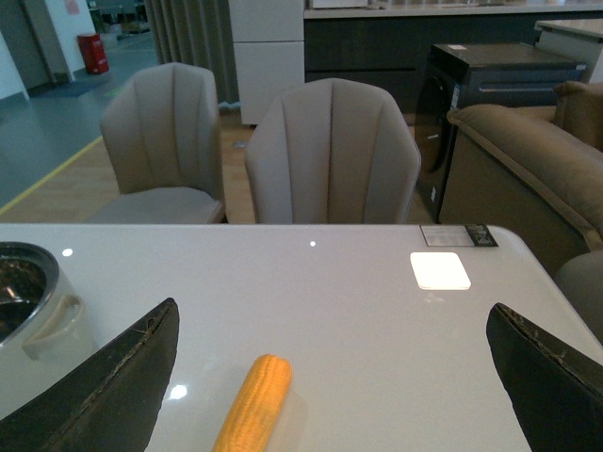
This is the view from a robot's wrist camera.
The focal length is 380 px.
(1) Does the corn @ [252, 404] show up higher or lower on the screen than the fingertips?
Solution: The corn @ [252, 404] is lower in the photo.
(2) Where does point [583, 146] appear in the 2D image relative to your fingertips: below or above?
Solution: In the 2D image, point [583, 146] is above the fingertips.
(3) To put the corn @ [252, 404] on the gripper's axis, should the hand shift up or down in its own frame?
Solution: It's down in the gripper's frame.
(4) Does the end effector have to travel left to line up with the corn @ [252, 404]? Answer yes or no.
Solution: Yes.
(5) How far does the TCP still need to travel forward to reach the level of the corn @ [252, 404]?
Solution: Looks like 16.7 centimeters.
